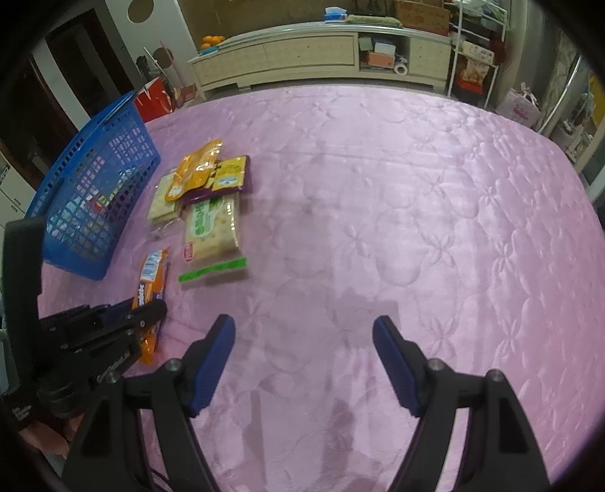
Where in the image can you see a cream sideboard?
(303, 57)

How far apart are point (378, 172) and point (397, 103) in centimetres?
17.2

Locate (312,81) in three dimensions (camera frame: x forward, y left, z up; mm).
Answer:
(1194, -60, 1148)

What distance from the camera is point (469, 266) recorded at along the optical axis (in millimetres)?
161

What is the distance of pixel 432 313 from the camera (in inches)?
5.98

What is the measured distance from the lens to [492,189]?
0.616ft

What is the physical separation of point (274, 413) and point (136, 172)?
0.337 m

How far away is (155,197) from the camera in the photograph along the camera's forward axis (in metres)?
0.234

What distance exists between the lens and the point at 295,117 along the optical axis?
0.927 ft

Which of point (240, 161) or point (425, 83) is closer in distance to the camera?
point (240, 161)

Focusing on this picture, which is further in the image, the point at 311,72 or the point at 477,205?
the point at 311,72

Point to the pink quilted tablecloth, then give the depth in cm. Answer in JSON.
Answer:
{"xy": [416, 212], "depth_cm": 19.1}

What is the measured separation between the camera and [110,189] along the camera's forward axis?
0.208m

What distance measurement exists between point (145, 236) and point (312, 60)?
4.842ft

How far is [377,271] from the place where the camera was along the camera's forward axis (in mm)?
173

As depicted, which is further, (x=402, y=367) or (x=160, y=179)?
(x=160, y=179)

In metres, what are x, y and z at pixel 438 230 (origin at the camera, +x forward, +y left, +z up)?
(0.180, -0.120, 0.024)

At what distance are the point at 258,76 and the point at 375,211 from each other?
5.164 feet

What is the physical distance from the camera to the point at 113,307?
15.6 cm

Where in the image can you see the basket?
(95,197)
